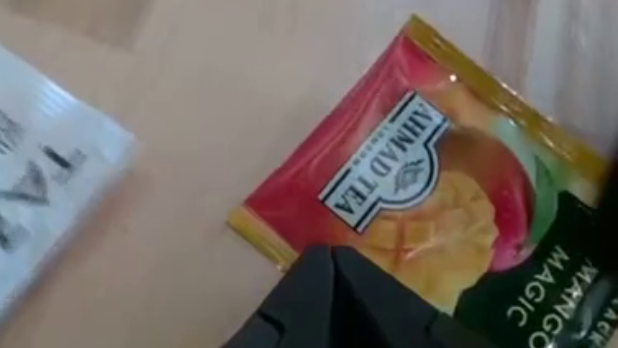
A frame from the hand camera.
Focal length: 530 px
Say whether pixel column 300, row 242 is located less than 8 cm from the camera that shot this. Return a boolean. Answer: false
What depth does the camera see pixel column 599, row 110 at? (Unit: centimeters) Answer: 12.5 cm
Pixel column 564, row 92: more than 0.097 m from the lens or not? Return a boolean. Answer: true
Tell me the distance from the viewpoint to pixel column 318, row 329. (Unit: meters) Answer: 0.070 m
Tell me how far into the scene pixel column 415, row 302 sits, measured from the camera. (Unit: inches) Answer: 3.1 in
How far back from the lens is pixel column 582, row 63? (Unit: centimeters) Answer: 12.8 cm
